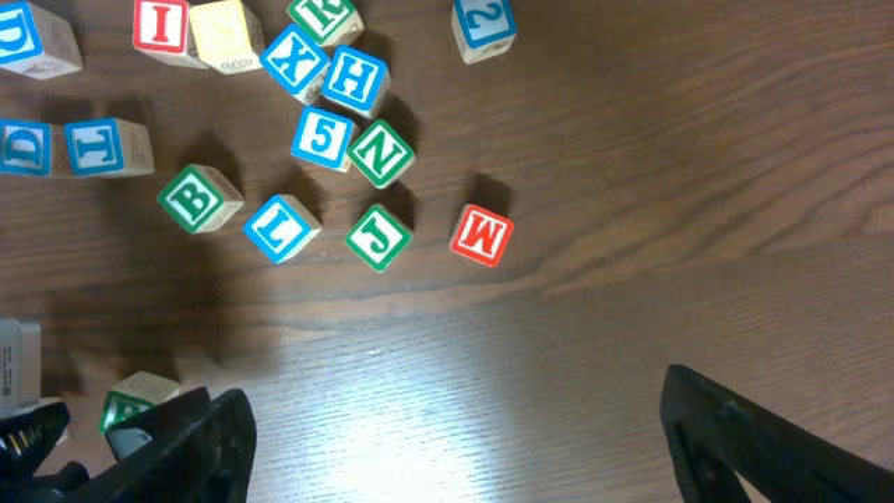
In gripper-forward terms, how far away is the wooden block at 38,44 from the tips (mm)?
Answer: Along the gripper's pointing direction, the wooden block at 38,44 lies ahead of the fingertips by 205 millimeters.
you're the gripper. is the red block at 482,232 less than 300 millimeters from your fingertips?
Answer: Yep
From the wrist camera's point of view, how high or low is the wooden block at 38,44 relative to the gripper's aim (mm)?
Answer: In the end effector frame, the vertical misalignment between the approach axis and the wooden block at 38,44 is 71 millimeters up.
The wooden block at 38,44 left of the gripper?
Answer: Yep
